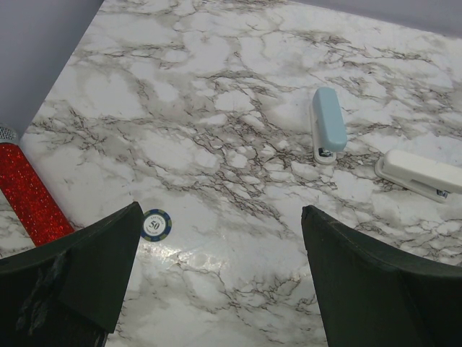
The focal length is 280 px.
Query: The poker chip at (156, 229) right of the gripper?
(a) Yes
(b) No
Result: (b) No
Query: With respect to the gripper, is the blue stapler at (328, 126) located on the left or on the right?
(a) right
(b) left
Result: (a) right
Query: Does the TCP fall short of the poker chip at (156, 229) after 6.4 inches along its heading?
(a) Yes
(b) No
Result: (b) No
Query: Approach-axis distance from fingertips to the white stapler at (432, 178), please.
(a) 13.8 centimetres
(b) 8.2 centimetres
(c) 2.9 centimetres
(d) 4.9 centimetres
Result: (a) 13.8 centimetres
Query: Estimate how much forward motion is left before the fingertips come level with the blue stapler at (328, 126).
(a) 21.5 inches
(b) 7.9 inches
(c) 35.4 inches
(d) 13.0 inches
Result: (b) 7.9 inches
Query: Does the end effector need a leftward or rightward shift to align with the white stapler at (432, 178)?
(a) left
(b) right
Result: (b) right
